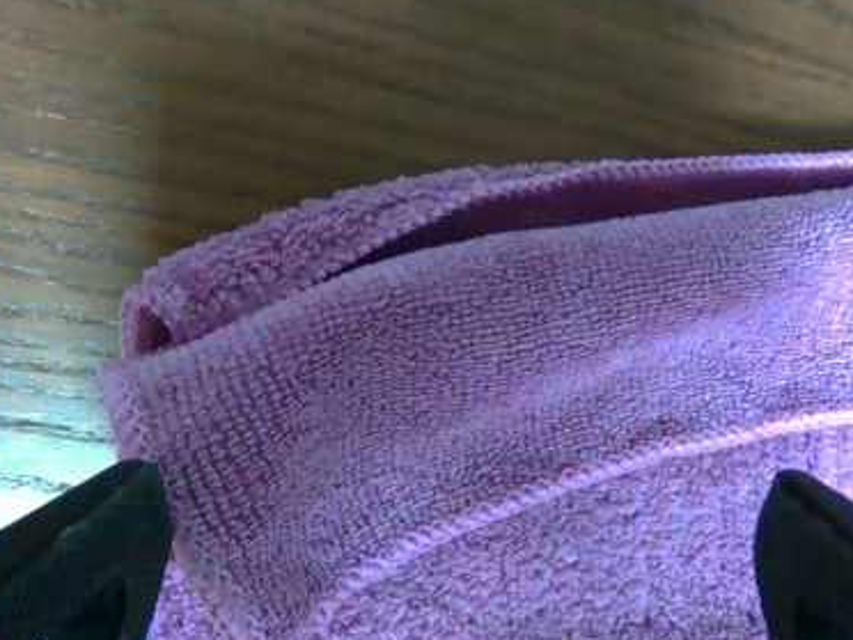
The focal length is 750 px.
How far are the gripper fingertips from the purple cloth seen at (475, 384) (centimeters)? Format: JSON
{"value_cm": 3.1}
